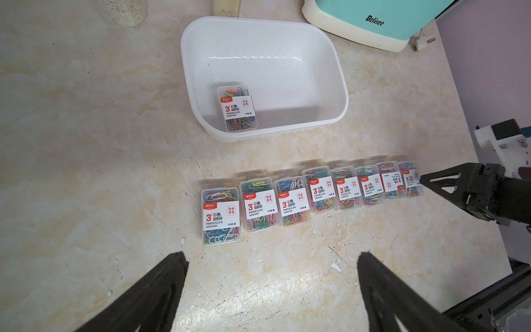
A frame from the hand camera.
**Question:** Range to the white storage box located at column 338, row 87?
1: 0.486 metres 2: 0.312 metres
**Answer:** 2

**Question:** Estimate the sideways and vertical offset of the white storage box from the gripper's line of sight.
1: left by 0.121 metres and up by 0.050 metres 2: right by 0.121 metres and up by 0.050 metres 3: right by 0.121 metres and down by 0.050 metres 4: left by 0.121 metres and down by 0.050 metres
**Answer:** 2

